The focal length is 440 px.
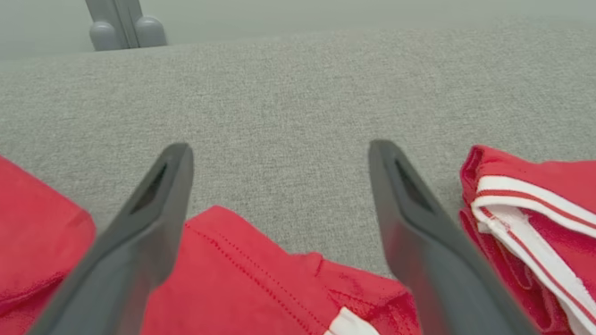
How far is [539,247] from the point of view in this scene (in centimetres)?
19.9

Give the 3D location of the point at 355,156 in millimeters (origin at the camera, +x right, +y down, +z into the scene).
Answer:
(34, -7, 268)

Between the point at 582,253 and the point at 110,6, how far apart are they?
24.62 inches

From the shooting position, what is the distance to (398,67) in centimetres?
33.9

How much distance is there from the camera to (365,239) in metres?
0.232

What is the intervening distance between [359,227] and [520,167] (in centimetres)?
8.1

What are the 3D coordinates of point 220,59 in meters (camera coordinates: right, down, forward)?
(-0.064, -0.088, 0.351)

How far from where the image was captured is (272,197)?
0.805 feet

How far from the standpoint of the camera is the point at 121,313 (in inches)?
2.78

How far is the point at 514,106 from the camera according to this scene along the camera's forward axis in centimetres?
30.7

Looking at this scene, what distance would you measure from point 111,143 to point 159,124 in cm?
3.2

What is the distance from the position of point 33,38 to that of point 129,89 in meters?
0.434

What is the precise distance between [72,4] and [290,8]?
0.319 metres

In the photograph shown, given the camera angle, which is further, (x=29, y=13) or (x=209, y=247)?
(x=29, y=13)

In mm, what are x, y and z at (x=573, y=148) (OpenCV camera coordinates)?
(167, -12, 280)

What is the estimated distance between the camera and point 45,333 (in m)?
0.062

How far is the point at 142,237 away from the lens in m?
0.081

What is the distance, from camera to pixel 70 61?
0.359 meters

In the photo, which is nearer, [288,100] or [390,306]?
[390,306]

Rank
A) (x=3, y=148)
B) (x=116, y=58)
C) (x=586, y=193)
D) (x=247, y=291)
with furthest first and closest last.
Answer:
(x=116, y=58) > (x=3, y=148) > (x=586, y=193) > (x=247, y=291)

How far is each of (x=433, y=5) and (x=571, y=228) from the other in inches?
21.69

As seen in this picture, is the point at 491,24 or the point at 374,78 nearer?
the point at 374,78

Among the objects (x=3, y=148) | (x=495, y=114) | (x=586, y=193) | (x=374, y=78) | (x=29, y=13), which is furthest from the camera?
(x=29, y=13)
